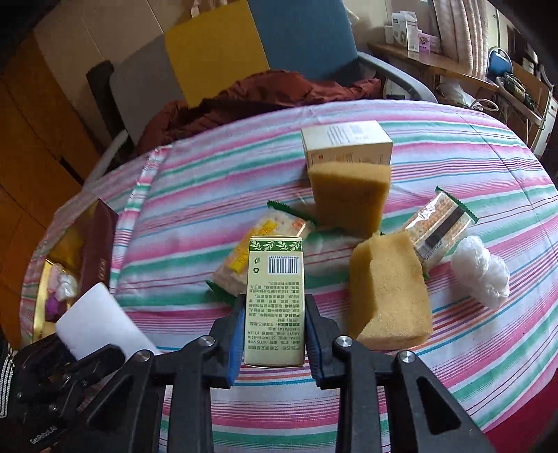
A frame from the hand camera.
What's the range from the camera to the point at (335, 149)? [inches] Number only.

7.8

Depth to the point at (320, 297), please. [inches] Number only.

6.9

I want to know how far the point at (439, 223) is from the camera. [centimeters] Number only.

15.7

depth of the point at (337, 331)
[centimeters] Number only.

8.8

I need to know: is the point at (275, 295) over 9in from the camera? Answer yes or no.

no

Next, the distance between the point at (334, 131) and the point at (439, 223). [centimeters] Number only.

14.7

